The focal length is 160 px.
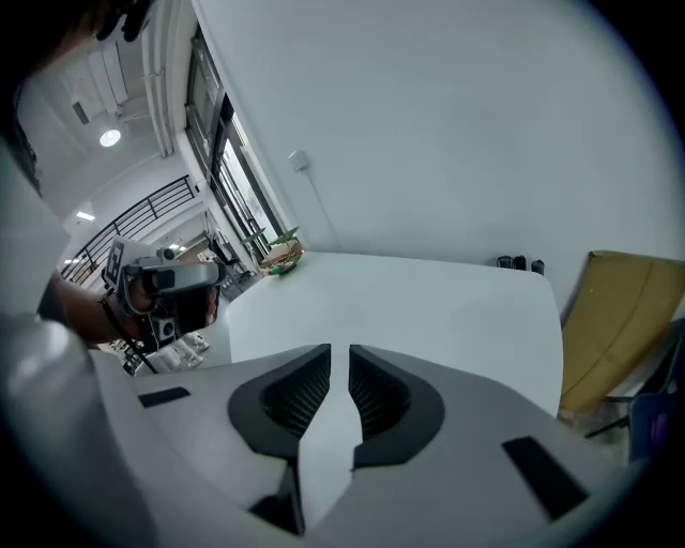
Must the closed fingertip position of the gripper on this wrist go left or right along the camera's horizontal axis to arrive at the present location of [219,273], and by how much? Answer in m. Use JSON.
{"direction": "left", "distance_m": 0.125}

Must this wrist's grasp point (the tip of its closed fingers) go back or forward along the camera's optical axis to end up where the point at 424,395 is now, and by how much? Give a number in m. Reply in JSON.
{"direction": "back", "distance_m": 0.057}

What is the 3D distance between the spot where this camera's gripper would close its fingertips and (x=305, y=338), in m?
0.321

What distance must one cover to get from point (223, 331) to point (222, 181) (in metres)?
2.796

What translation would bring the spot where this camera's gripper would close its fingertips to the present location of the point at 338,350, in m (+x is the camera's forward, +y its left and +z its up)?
(0.216, -0.008, -0.120)

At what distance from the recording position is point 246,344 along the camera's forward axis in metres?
0.466

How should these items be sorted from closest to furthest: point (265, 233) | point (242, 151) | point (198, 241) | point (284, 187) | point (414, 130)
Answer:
point (414, 130), point (284, 187), point (242, 151), point (265, 233), point (198, 241)

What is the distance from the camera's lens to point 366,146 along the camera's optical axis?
19.60 inches

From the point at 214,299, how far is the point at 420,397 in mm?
237

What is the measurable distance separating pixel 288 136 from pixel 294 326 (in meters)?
0.887

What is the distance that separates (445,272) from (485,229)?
0.234m

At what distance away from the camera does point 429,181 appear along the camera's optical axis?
17.46 inches

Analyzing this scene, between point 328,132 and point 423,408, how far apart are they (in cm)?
79.6

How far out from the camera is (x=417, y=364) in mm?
72

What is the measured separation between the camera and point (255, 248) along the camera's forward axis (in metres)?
3.279

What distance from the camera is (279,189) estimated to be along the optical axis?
973 mm

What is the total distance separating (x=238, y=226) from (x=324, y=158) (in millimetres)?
3620

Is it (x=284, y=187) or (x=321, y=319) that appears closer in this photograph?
(x=321, y=319)

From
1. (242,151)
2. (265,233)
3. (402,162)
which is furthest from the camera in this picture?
(265,233)

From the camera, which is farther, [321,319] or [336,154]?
[336,154]

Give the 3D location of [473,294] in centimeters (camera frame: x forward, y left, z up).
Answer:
(28.2, -28.7, -5.5)

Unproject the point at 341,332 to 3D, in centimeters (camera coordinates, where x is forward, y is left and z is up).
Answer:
(36.4, -0.9, -14.8)

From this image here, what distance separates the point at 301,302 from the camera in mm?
556

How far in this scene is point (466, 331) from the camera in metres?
0.232

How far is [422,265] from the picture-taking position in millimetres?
443

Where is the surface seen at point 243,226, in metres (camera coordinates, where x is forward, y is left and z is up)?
(3.036, 1.980, 0.897)
